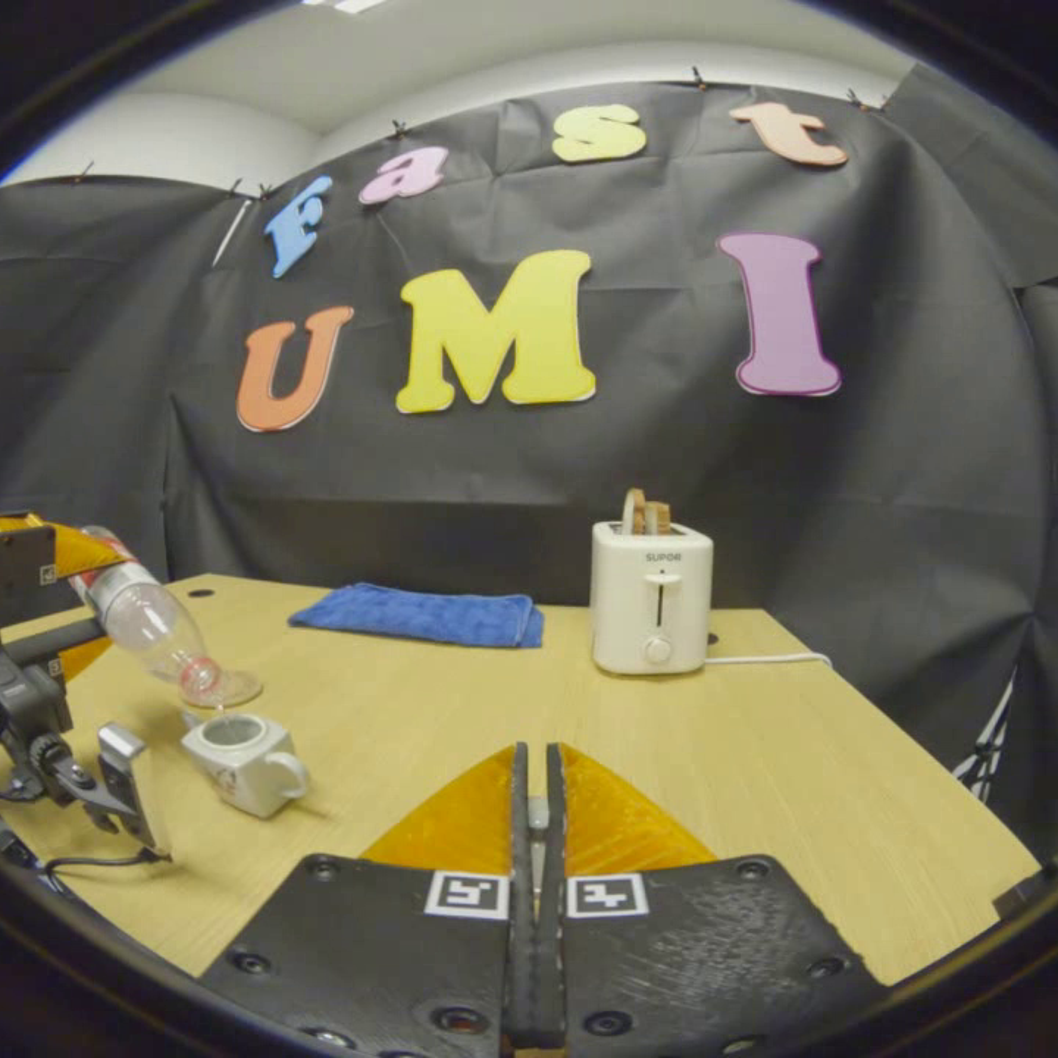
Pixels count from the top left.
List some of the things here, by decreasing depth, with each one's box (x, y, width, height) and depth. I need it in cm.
- orange letter: [237, 307, 117, 125]; 85.8 cm
- blue letter: [264, 175, 68, 104]; 82.9 cm
- yellow letter: [395, 250, 200, 164]; 67.6 cm
- blue towel: [288, 583, 256, 65]; 63.2 cm
- purple letter: [719, 232, 122, 165]; 53.6 cm
- white toaster: [589, 522, 124, 152]; 46.2 cm
- white mug: [182, 713, 128, 105]; 19.6 cm

